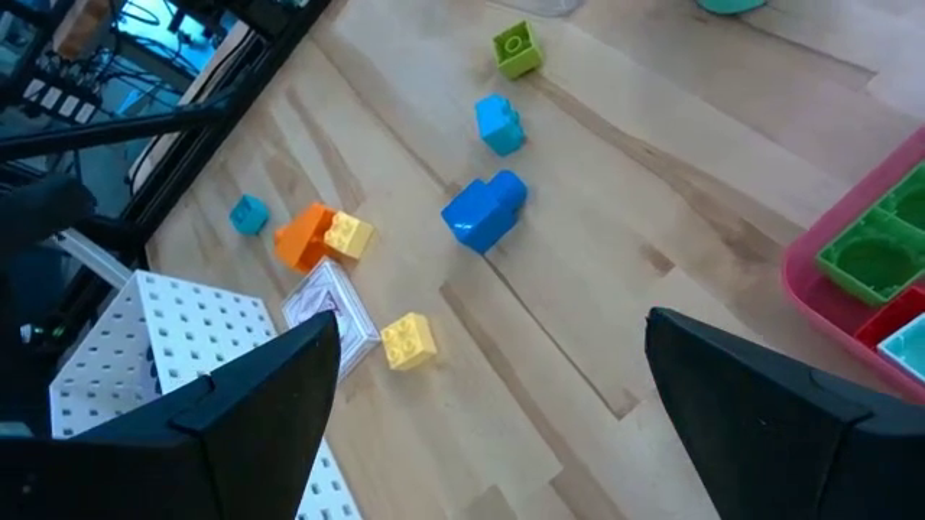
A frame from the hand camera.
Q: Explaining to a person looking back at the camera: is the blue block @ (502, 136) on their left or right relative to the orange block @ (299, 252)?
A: Left.
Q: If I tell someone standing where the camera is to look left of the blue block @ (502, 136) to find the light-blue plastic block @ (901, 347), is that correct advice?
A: No.
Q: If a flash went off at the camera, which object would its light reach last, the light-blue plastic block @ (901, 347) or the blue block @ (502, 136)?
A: The blue block.
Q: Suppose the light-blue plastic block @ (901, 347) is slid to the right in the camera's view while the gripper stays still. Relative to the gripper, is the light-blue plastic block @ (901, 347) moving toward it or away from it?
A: Away from it.
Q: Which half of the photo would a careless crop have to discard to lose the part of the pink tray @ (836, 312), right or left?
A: Right.
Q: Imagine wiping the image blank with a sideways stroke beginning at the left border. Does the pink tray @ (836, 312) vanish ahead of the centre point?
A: No.
